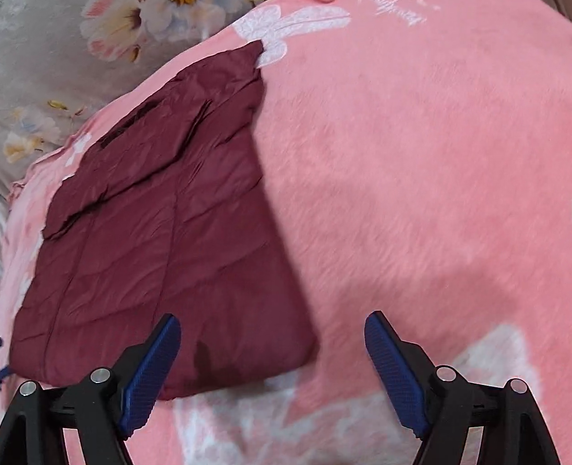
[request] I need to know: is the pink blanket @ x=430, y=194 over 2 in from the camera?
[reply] yes
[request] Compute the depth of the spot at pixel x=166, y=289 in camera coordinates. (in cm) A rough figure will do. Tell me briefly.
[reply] The distance from the camera to the spot at pixel x=166, y=289 is 17 cm.
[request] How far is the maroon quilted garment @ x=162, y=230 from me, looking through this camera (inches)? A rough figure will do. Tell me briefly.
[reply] From where the picture was taken, the maroon quilted garment @ x=162, y=230 is about 8 in away.
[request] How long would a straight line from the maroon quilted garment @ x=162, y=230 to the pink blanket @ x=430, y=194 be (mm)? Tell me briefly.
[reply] The maroon quilted garment @ x=162, y=230 and the pink blanket @ x=430, y=194 sit about 191 mm from each other.
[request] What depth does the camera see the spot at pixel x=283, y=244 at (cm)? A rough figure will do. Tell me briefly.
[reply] The depth of the spot at pixel x=283, y=244 is 17 cm.
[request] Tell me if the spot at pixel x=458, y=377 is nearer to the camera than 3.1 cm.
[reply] no
